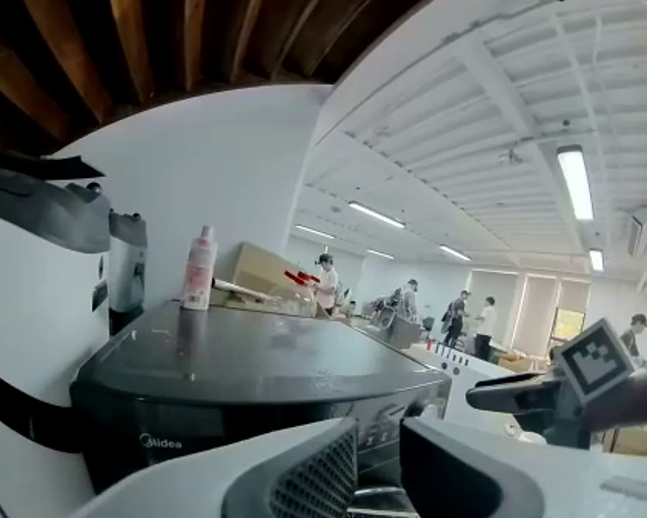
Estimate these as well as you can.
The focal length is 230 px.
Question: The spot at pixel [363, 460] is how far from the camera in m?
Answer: It's roughly 0.27 m from the lens.

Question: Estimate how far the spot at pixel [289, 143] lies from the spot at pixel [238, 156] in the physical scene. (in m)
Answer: About 0.39 m.

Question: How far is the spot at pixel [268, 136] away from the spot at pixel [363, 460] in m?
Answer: It comes to 1.89 m.

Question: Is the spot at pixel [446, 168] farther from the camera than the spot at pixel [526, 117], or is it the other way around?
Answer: The spot at pixel [446, 168] is the more distant one.

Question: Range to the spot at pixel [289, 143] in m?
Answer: 1.76 m or so.

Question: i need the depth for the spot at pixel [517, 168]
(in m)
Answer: 2.00 m.

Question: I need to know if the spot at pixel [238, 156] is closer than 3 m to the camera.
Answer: yes

